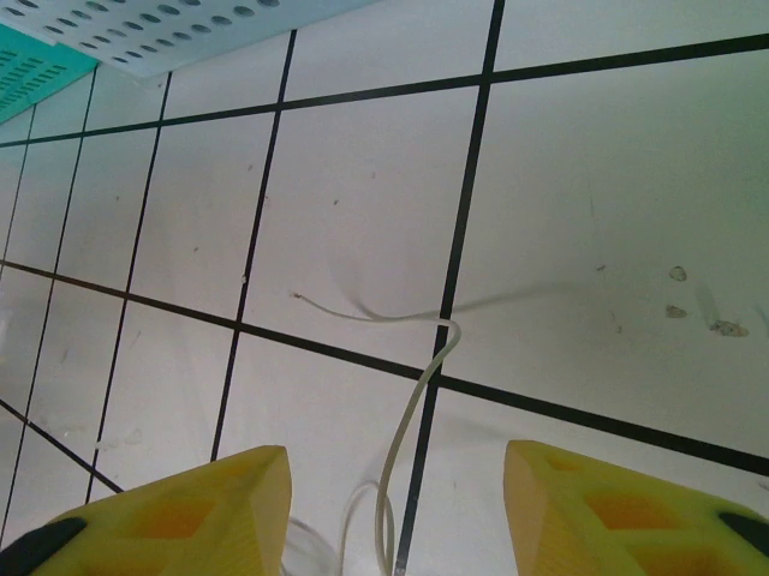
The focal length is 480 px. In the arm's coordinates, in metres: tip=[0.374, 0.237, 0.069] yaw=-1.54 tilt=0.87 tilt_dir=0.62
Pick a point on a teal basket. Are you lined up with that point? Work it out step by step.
Teal basket: pixel (36, 69)
Spot straight below the gripper: (500, 443)
Offset right in the image ≈ -0.284 m
Offset up in the image ≈ 0.231 m
Image right, in the arm's axes = (cos(yaw), sin(yaw)) = (cos(-1.54), sin(-1.54)) = (0.031, -1.000)
Image up, in the arm's axes = (-sin(yaw), cos(yaw)) = (1.000, 0.031)
Move = offset right · image right + offset up · image up = -0.284 · (0.031, -1.000) + 0.231 · (1.000, 0.031) = (0.222, 0.291) m
Goal = tip + move = (0.374, 0.237) + (0.222, 0.291) = (0.596, 0.528) m
Length of the move = √(0.222² + 0.291²) = 0.366 m
Lined up (within 0.02 m)? 0.366 ≥ 0.02, so no
